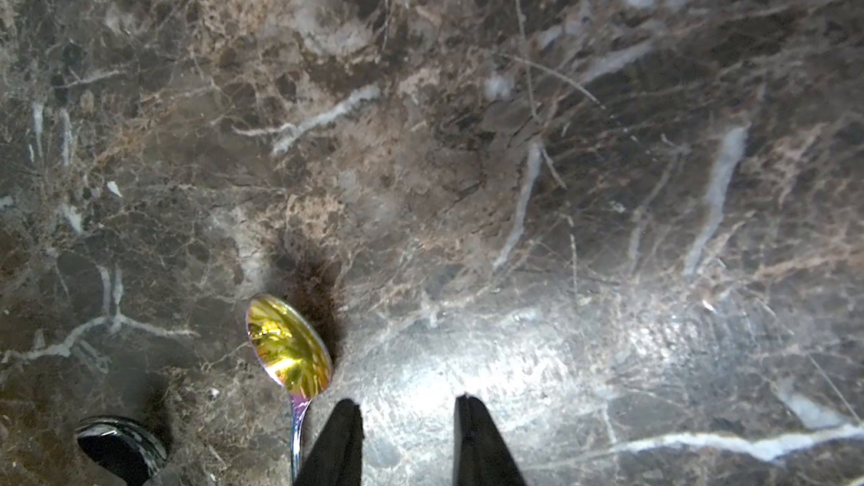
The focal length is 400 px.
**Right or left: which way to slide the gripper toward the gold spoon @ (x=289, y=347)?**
left

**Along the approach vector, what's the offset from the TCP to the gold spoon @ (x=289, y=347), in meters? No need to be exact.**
0.05

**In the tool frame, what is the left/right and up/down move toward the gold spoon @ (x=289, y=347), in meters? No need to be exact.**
left by 0.04; down by 0.03

